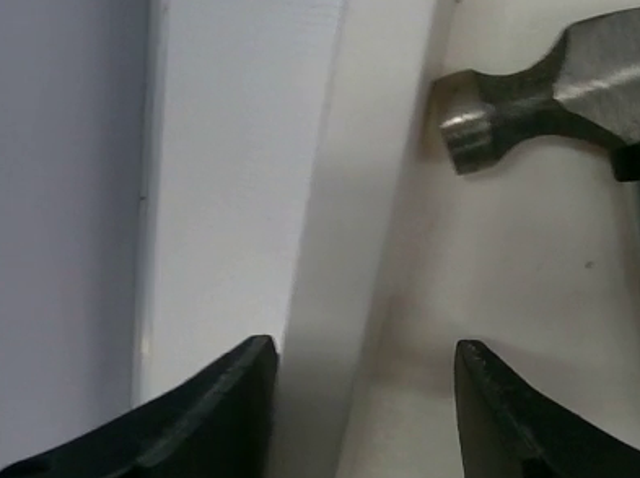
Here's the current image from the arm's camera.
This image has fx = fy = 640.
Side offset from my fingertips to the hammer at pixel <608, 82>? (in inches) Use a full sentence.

Compared with the fingertips, the hammer at pixel <608, 82> sits off to the side by 1.8 inches right.

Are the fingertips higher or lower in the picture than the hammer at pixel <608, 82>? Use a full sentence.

The fingertips are lower in the picture.

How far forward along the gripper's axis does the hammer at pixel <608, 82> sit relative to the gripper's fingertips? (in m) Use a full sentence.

Along the tool axis, the hammer at pixel <608, 82> sits beyond the tool tip by 0.021 meters.

